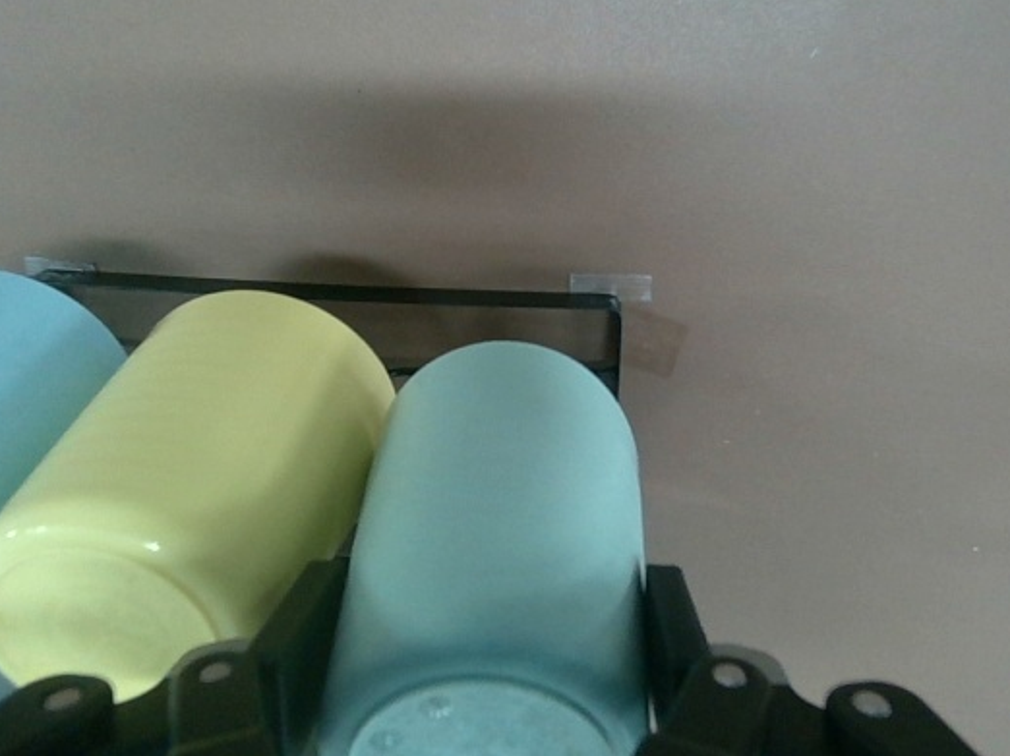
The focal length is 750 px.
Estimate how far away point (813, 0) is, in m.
0.241
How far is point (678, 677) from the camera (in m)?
0.118
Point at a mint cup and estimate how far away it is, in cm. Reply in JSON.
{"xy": [496, 579], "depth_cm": 12.7}
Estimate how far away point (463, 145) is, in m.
0.263
